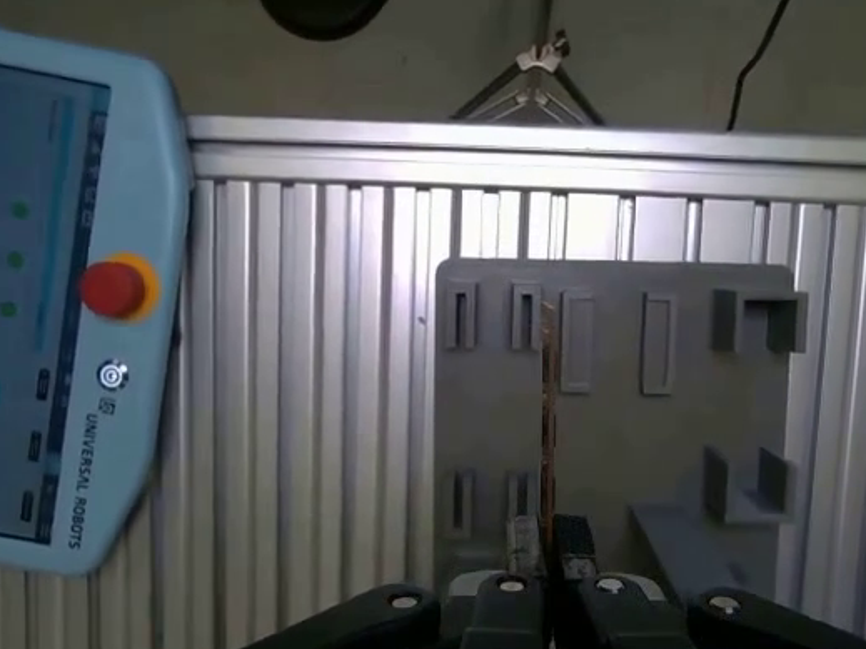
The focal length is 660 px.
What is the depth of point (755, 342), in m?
0.38
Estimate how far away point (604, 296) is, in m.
0.38
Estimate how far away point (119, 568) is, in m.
0.41
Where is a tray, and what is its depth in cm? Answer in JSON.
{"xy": [623, 396], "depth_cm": 38.5}
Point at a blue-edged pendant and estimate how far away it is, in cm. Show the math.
Pixel: (39, 296)
Edges: (74, 44), (74, 574)
Apparent size = 574 − 44 = 530 px
True size ≈ 29.3 cm
Depth = focal length × true size / apparent size = 660 × 29.3 / 530 = 36.5 cm
